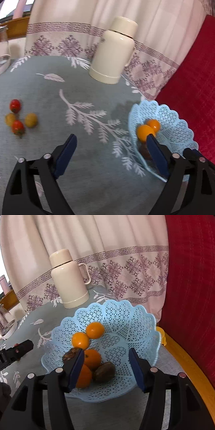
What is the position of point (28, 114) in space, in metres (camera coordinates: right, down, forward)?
(-0.148, 0.012, 0.150)

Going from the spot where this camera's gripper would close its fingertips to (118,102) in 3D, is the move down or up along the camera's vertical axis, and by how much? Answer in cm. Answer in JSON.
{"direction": "up", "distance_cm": 5.1}

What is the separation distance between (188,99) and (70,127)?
3.335 feet

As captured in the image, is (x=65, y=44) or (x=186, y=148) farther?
(x=65, y=44)

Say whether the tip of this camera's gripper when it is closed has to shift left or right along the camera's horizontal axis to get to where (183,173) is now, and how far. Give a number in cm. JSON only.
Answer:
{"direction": "right", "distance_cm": 4.8}

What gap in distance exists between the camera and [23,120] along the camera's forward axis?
0.153 m

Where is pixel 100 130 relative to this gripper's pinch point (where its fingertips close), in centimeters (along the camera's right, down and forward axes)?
(-1.8, 1.2, 7.3)

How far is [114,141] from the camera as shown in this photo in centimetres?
19.6

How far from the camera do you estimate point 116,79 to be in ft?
1.204

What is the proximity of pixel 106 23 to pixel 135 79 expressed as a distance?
0.487 m

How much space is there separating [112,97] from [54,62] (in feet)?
0.929

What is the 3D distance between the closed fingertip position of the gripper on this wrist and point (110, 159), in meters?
0.066

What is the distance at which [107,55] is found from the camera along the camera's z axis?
0.986 ft

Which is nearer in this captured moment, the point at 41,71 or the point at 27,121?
the point at 27,121

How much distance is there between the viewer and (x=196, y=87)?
0.666 metres

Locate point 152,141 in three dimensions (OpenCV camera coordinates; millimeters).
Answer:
(46, 35, 94)

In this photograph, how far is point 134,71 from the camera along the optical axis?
73.2cm

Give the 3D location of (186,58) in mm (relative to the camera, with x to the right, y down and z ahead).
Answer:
(842, -530, 755)

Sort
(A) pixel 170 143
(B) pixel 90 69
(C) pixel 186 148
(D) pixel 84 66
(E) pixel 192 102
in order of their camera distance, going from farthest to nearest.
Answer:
(E) pixel 192 102 → (D) pixel 84 66 → (B) pixel 90 69 → (A) pixel 170 143 → (C) pixel 186 148

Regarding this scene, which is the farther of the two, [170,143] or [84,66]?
[84,66]

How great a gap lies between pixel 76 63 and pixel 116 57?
19.0cm

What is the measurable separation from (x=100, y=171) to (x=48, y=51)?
22.16 inches

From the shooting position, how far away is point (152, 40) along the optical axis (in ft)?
1.814

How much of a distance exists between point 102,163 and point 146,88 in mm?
766

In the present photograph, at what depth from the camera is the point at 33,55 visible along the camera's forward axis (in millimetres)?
352

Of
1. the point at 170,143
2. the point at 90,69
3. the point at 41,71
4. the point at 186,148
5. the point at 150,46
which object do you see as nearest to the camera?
the point at 186,148

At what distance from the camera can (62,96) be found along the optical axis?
0.233 metres
